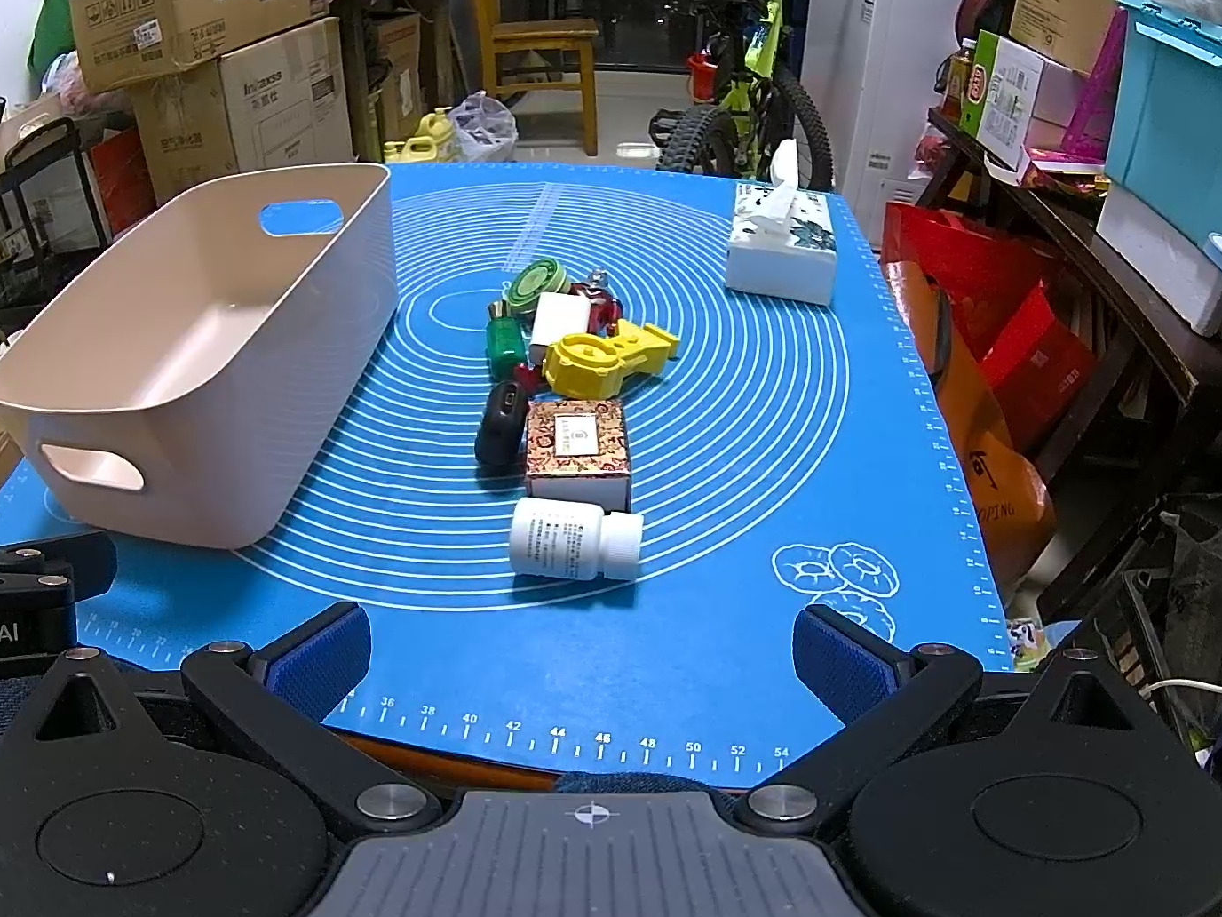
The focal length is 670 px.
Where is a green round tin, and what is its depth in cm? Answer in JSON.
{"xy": [536, 277], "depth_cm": 49.0}
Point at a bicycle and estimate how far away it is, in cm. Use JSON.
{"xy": [737, 89], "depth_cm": 103.8}
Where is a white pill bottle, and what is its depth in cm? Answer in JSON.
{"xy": [575, 539], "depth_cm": 31.0}
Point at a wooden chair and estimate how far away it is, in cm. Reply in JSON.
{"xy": [541, 46], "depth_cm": 178.6}
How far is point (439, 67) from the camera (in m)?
1.754
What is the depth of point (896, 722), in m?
0.070
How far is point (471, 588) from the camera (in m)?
0.328
